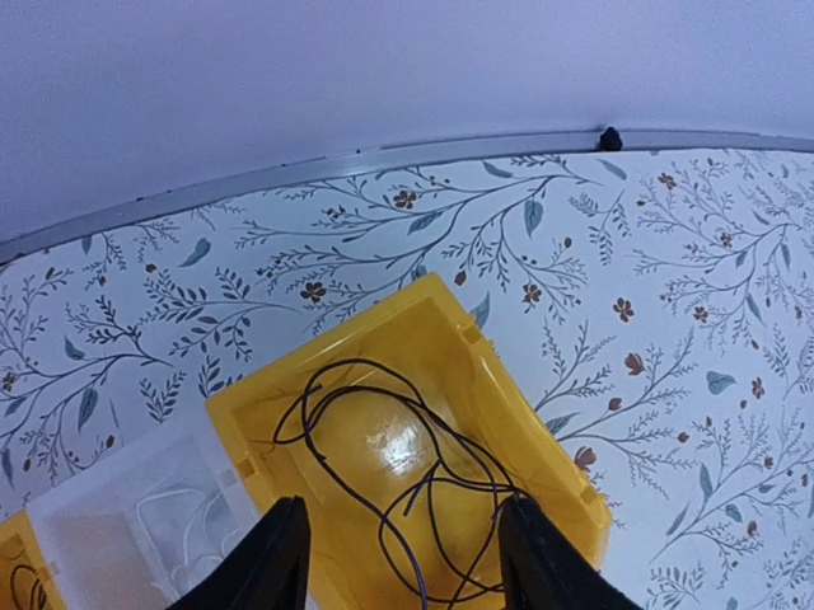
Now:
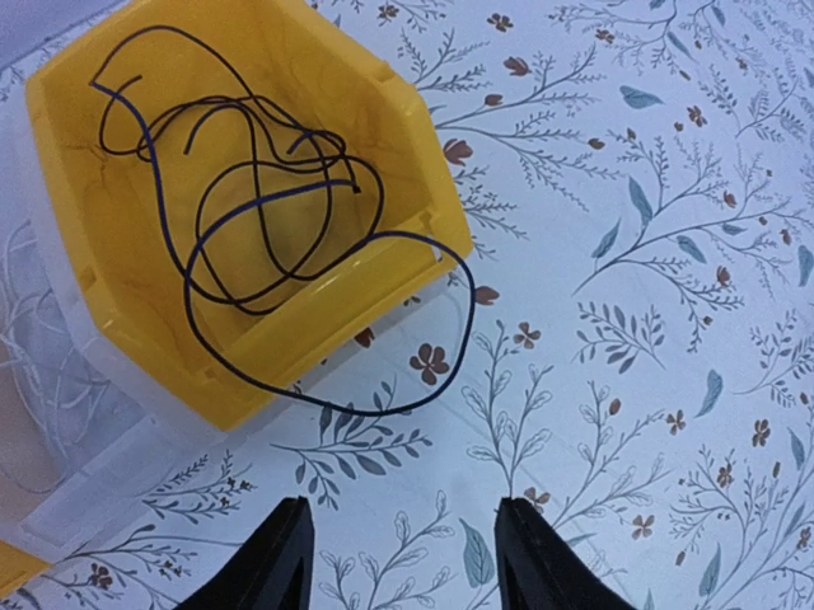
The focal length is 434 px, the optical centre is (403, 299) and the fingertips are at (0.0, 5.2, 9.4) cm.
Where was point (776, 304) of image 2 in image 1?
[787, 538]
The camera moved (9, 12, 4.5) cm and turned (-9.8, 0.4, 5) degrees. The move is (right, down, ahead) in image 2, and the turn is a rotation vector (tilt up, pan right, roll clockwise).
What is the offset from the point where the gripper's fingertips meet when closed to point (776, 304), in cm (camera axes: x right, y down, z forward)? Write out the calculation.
Match in image 1: (787, 538)
Lens distortion: too large to triangulate
Estimated depth: about 19.6 cm
Right of the camera: about 22.7 cm
Down from the camera: about 0.3 cm
From the fingertips = (right, down, depth) - fingertips = (22.7, 0.3, 19.6) - (0.0, 5.2, 9.4) = (22.7, -4.9, 10.2) cm
Between the fingers? no
